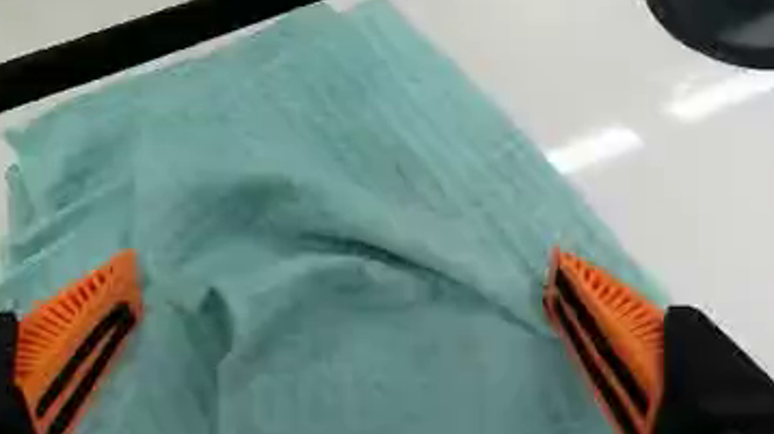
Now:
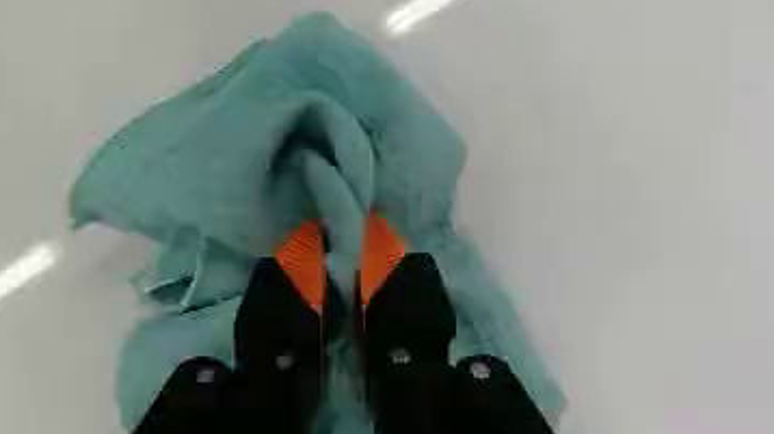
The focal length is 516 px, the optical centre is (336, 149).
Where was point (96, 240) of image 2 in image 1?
out of view
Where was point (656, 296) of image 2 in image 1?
out of view
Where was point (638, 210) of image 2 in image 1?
out of view
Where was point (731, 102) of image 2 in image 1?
out of view
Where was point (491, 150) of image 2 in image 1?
out of view
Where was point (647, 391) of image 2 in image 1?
out of view
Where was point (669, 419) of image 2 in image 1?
out of view
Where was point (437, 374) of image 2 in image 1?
on the gripper
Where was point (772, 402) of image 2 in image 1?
out of view
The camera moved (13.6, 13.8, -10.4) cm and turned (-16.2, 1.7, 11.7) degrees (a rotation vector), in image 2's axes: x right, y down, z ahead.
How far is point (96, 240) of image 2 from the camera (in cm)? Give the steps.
Same point in image 1: out of view, so can't triangulate
Depth ≈ 25.8 cm
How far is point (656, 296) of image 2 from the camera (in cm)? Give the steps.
Same point in image 1: out of view, so can't triangulate
Depth ≈ 22.6 cm
